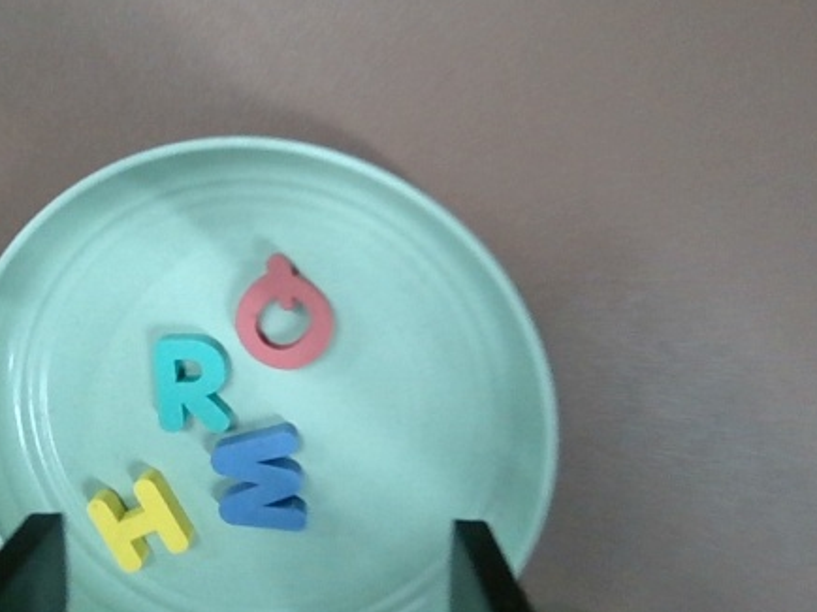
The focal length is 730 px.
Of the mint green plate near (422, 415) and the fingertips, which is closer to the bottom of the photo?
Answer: The fingertips
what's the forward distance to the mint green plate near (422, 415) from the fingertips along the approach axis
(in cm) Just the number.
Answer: 9.1
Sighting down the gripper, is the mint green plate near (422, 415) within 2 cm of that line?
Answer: No
